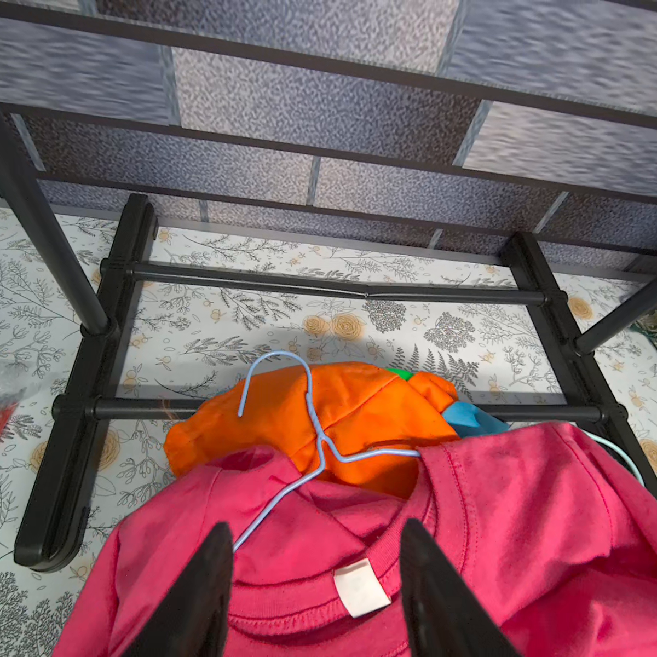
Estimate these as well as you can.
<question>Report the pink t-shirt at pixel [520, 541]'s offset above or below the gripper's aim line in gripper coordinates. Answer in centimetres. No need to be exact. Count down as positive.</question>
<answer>14</answer>
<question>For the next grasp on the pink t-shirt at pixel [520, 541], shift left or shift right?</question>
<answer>right</answer>
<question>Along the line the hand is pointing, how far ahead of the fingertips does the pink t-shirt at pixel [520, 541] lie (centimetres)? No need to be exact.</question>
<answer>9</answer>
